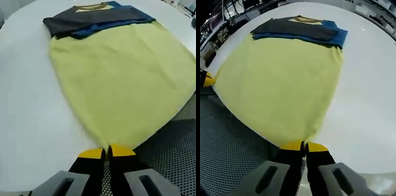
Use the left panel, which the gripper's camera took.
Prompt: Need to know how much deeper the point at (112, 47) is than the white table at (20, 106).
(A) 6.4 cm
(B) 9.8 cm
(C) 2.7 cm
(D) 4.1 cm
Response: D

Prompt: how far is the white table at (20, 106) from the point at (170, 31) in real life
(A) 24.8 cm
(B) 86.1 cm
(C) 46.2 cm
(D) 13.3 cm
Response: C

Prompt: Please compute the straight-line distance between the point at (147, 126) and the point at (112, 47).
(A) 22.4 cm
(B) 10.2 cm
(C) 15.1 cm
(D) 33.2 cm
Response: C

Prompt: Tell me how far it is between the point at (45, 170) and the point at (88, 52).
(A) 14.4 cm
(B) 20.2 cm
(C) 7.3 cm
(D) 10.2 cm
Response: B

Prompt: From where the camera is, is the point at (72, 25) the more distant one compared to the point at (147, 126)?
(A) No
(B) Yes
Response: B

Prompt: Is the point at (170, 31) nearer the camera than the point at (88, 181), or is it the reverse?
(A) the point at (170, 31)
(B) the point at (88, 181)
Response: B

Prompt: Distance of the point at (45, 170) from the lens?
(A) 10.3 cm
(B) 5.2 cm
Response: A

Prompt: Looking at this photo, what's the depth of the point at (88, 52)?
(A) 57.8 cm
(B) 106.9 cm
(C) 31.3 cm
(D) 16.9 cm
Response: D

